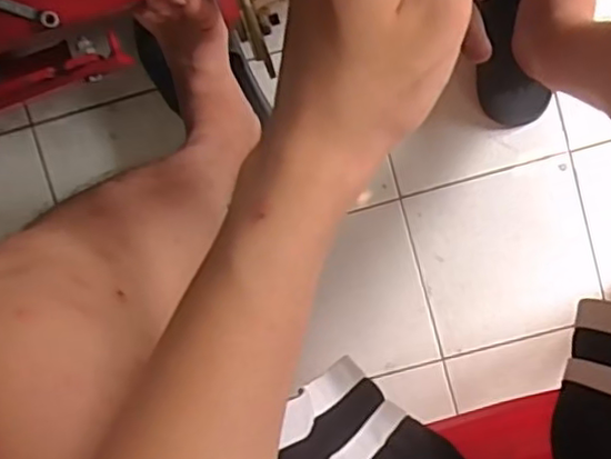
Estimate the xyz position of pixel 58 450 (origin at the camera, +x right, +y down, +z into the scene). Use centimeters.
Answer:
(-10.6, 9.6, 29.5)

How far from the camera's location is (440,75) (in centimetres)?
25.0

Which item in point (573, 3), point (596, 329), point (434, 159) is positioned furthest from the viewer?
point (434, 159)

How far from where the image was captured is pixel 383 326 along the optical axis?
0.808m

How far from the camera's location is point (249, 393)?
25.7 cm

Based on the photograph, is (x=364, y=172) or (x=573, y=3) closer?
(x=364, y=172)

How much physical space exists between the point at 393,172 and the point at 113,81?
1.091ft

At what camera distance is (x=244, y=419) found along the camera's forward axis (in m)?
0.258

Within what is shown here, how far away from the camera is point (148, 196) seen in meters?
0.497

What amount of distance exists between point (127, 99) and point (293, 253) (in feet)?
1.960

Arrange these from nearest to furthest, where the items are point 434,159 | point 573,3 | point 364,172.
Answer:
point 364,172
point 573,3
point 434,159

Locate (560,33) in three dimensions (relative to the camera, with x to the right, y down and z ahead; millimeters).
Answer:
(235, -178, 633)

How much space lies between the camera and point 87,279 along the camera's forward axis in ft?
1.186

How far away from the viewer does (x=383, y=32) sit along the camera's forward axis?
243 millimetres

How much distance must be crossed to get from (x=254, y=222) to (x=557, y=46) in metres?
0.488

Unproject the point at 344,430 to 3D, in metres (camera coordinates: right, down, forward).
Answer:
(0.025, 0.123, 0.412)

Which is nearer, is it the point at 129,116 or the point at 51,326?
the point at 51,326

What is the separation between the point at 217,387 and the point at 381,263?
56.4cm

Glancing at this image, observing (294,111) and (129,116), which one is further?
(129,116)

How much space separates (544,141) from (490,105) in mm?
77

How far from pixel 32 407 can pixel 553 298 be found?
644mm

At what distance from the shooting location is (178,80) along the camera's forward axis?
0.693m

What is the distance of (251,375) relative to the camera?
0.842 feet
